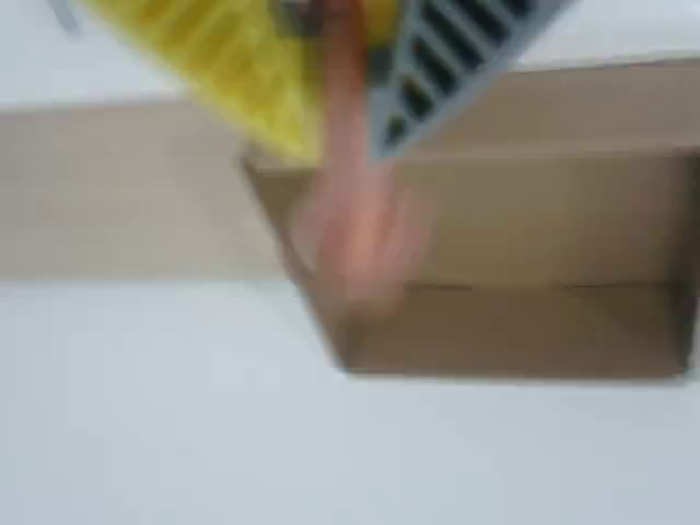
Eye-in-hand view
Prompt: Where along the depth axis is the spot at column 447, row 76, counting from the camera? I need it in cm. Answer in JSON.
Response: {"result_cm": 7.4}

Prompt: What's the depth of the spot at column 461, row 62 in this frame? I need it in cm. Answer in JSON.
Response: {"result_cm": 7.0}

Prompt: In the actual world, the spot at column 393, row 62 is how far from the spot at column 461, row 62? I need it in cm. Answer in JSON.
Response: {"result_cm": 1.0}

